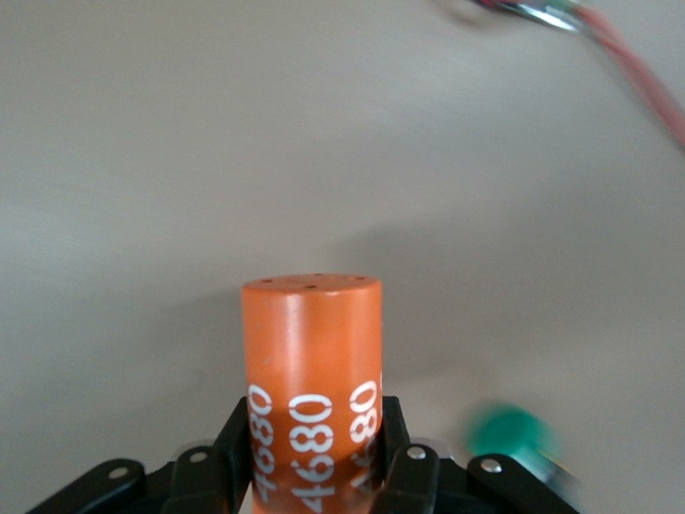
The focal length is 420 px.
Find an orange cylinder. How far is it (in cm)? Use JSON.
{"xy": [310, 326], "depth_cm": 10.9}
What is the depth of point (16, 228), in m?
0.181
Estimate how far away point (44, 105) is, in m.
0.175
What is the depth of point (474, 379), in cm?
22.7
